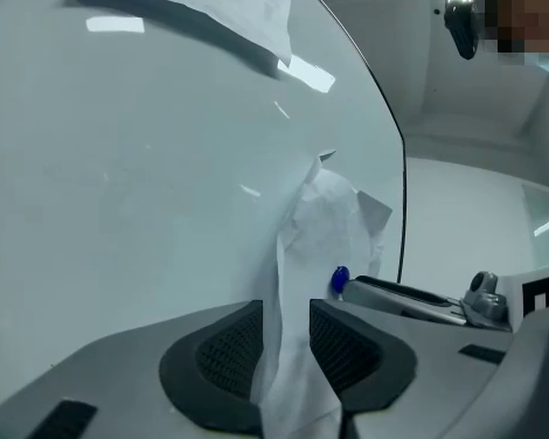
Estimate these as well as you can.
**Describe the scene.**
A gripper with two dark, textured fingertips is over a glossy pale table, with a crumpled white sheet between its fingers. Another piece of white material lies at the top of the view. On the right is another grey mechanical arm or tool with a blue tip, and a pale room is visible behind.

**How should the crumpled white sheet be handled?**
Grip it gently and lift it slowly so it doesn't tear or slip.

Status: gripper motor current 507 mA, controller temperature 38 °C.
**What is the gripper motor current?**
507 mA

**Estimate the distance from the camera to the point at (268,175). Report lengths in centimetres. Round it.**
The depth is 13 centimeters.

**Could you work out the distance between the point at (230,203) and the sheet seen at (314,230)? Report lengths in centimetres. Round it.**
8 centimeters

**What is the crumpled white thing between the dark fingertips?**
It looks like a thin sheet of paper or cloth.

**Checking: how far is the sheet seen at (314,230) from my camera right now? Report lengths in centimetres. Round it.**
Roughly 16 centimeters from the viewpoint.

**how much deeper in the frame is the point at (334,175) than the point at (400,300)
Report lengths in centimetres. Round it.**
It's 8 centimeters farther away.

